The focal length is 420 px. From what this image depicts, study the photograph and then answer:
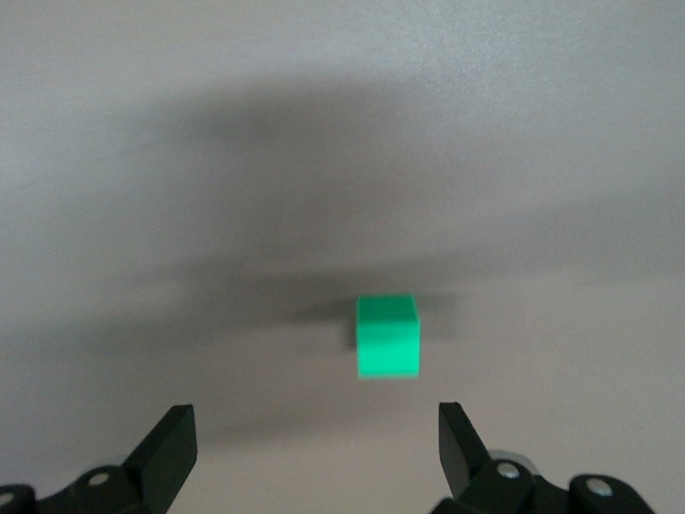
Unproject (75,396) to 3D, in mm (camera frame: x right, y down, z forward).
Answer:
(-202, 103, 307)

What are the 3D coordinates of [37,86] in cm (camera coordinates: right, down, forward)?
(-16.9, -9.5, 22.6)

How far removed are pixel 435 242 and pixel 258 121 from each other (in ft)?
0.408

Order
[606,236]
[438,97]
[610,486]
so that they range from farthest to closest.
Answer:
[606,236]
[438,97]
[610,486]

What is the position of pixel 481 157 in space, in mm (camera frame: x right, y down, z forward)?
(76, -57, 232)

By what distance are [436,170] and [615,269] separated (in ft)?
0.425

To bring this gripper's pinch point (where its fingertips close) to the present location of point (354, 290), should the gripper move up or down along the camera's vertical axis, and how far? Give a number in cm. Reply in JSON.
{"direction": "up", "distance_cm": 3.9}

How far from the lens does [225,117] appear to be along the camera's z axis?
22.9 centimetres

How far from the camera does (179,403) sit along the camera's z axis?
30.4 centimetres

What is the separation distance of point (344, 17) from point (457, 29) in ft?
0.190

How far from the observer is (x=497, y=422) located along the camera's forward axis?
0.300 meters

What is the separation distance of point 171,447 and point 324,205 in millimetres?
154

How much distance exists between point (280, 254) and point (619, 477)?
30.8 cm

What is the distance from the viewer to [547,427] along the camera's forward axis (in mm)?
301

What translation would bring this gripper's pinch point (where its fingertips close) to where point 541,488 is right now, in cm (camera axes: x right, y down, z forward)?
(5.9, -0.3, -6.3)

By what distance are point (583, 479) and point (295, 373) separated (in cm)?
21.5

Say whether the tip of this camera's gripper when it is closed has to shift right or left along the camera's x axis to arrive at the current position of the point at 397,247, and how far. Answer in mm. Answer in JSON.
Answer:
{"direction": "right", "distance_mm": 43}

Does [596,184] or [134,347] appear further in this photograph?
[134,347]

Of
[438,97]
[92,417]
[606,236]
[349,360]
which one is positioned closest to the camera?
[438,97]

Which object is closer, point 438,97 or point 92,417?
point 438,97

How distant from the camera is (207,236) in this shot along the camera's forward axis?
0.255 metres

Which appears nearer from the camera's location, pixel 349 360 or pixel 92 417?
pixel 349 360

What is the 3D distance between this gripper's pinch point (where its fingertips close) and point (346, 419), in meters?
0.153

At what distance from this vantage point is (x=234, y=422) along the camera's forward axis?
1.017ft

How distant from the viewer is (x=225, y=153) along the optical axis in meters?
0.236

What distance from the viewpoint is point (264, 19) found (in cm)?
21.0

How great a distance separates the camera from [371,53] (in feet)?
0.702
